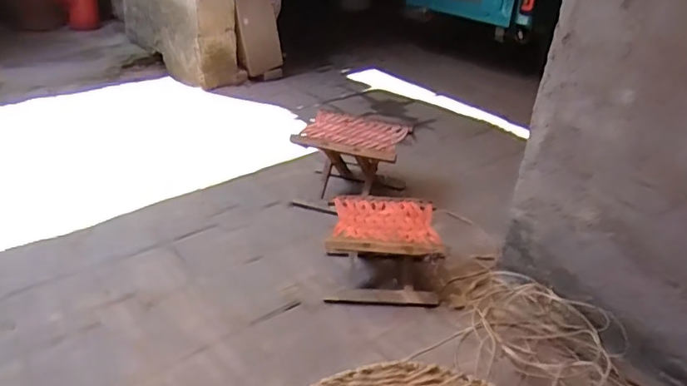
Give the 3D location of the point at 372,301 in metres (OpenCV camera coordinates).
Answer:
(0.071, 0.267, 1.362)

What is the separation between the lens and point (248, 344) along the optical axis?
1235 millimetres

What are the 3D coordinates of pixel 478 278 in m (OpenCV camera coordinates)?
(0.360, 0.227, 1.474)

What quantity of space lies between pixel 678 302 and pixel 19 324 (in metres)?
1.42

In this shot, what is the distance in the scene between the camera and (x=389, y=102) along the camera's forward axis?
2.88 m

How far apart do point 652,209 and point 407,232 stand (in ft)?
1.75

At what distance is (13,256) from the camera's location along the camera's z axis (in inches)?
54.27

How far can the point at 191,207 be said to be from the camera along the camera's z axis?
162.5 centimetres

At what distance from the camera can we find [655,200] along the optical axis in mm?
1127

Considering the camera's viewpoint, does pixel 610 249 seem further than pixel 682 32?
Yes

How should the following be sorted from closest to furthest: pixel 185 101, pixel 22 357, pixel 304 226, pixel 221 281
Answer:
pixel 22 357, pixel 221 281, pixel 304 226, pixel 185 101

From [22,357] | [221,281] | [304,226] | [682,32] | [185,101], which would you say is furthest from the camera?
[185,101]

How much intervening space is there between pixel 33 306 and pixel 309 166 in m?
1.03

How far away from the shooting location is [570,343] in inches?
51.63

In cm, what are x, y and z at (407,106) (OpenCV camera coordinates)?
(33.6, -45.4, 291.7)

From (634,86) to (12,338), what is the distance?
140.4 centimetres

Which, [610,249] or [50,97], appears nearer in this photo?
[610,249]

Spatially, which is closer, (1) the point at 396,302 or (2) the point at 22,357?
(2) the point at 22,357

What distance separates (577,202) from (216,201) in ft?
3.35

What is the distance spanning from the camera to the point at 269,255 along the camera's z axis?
156.0 centimetres

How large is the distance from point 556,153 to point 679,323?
437mm

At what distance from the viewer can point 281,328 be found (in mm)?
1256

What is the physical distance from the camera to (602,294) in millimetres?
1296
